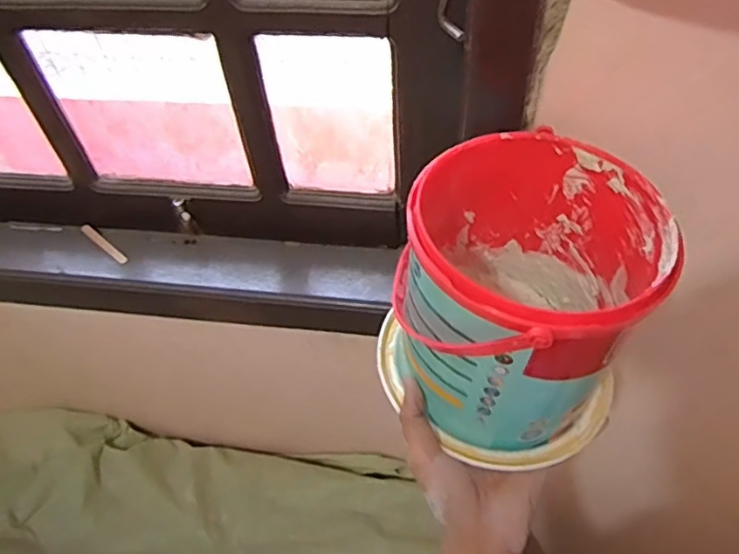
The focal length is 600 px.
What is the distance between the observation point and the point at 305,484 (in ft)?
3.098

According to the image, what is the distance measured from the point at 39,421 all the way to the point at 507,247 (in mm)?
962

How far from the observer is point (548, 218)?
44.9cm

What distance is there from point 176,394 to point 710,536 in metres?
0.952

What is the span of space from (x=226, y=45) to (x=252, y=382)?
529 mm

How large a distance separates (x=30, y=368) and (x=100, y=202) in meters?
0.464

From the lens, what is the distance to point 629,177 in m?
0.382

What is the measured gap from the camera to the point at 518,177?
1.405 feet

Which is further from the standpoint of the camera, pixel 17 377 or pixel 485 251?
pixel 17 377

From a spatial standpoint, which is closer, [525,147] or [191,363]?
[525,147]

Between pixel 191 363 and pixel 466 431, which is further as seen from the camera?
pixel 191 363

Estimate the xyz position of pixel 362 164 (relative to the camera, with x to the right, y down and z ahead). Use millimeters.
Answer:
(-7, -117, 624)

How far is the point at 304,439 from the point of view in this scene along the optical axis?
38.04 inches

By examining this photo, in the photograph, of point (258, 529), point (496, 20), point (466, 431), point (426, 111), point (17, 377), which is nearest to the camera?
point (496, 20)

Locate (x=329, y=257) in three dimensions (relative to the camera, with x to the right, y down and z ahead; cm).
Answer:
(-4.7, -2.3, 70.5)

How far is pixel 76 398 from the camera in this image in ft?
3.375

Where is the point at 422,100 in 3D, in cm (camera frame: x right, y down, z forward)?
(4.8, -15.9, 54.0)

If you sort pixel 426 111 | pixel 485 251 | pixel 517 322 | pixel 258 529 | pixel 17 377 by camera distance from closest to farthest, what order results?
pixel 517 322 < pixel 485 251 < pixel 426 111 < pixel 258 529 < pixel 17 377

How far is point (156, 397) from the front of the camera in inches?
38.47

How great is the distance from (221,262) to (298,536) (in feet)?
1.448

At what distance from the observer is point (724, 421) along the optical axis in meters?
0.720

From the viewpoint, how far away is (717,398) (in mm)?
673

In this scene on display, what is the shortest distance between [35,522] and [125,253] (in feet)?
1.465
